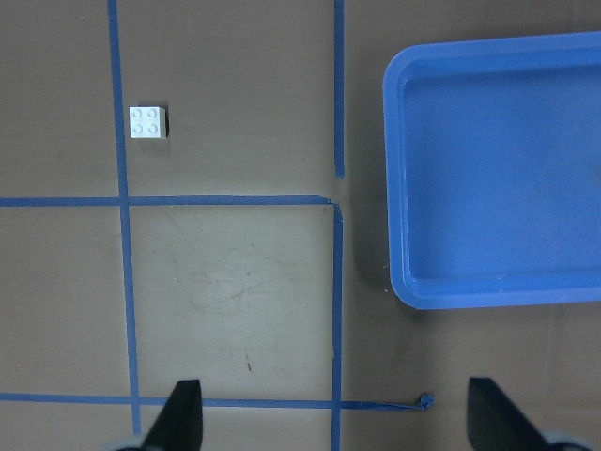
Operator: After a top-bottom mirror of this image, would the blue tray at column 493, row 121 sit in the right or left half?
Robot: Right.
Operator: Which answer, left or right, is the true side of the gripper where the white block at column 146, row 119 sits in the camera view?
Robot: Left.
